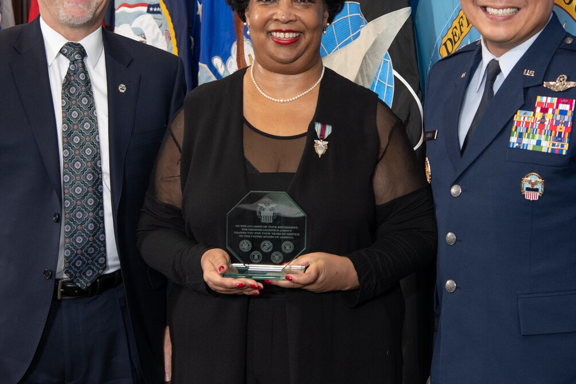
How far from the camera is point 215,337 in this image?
175 centimetres

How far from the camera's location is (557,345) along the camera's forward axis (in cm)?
157

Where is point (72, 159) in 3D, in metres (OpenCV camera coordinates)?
(-0.54, -0.08, 1.96)

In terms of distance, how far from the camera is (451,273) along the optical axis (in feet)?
5.54

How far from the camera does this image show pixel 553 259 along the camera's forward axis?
155cm

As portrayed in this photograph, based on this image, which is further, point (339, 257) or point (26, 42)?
point (26, 42)

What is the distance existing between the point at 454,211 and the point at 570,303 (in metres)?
0.31

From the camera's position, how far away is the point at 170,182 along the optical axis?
1.90m

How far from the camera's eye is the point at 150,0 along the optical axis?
3350 millimetres

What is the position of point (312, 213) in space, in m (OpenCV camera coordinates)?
(0.06, 0.05, 1.74)

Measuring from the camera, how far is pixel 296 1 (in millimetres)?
1812

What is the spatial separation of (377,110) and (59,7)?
88 cm

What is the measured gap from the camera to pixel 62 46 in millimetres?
2047

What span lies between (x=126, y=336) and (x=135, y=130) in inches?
21.3

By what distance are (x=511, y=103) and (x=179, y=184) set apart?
81 centimetres

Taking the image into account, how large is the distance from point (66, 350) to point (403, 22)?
158cm

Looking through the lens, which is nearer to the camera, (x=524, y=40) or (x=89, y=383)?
(x=524, y=40)

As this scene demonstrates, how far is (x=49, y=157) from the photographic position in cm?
193

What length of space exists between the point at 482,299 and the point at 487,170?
0.91ft

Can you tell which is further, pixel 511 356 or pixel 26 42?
pixel 26 42

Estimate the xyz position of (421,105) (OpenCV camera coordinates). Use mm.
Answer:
(474, -307, 2693)
